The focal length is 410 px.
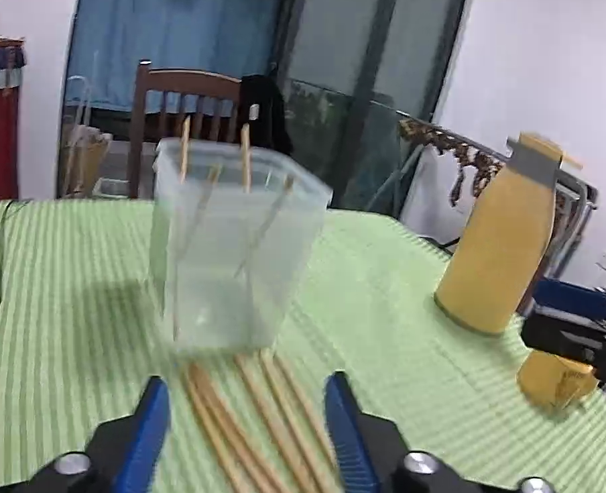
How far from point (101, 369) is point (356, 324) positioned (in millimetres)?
326

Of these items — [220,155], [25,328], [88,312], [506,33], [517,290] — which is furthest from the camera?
[506,33]

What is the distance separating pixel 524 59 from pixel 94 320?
315.6 cm

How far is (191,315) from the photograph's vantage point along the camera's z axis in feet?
1.24

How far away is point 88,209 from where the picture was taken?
619mm

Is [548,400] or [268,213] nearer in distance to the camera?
[268,213]

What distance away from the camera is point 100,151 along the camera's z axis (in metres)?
2.22

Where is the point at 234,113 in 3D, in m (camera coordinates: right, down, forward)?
(-0.200, -0.416, 1.220)

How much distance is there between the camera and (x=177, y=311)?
0.37 m

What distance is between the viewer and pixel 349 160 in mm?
2669

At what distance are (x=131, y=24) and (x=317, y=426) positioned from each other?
10.375 feet

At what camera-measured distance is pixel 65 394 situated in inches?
11.63

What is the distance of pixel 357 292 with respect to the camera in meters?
0.61

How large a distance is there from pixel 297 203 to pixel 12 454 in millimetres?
317

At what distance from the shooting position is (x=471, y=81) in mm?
2726

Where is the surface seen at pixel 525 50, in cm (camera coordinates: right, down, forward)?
(167.0, -144.2, 245.4)

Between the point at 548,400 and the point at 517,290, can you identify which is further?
the point at 517,290

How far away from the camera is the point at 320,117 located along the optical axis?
247.9 cm

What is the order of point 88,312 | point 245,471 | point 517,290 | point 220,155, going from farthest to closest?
point 517,290, point 220,155, point 88,312, point 245,471

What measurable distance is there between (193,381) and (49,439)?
14.7 centimetres

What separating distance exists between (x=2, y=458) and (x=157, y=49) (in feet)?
10.49

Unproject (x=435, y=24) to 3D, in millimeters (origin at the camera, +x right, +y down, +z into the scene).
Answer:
(962, -1541, 2471)
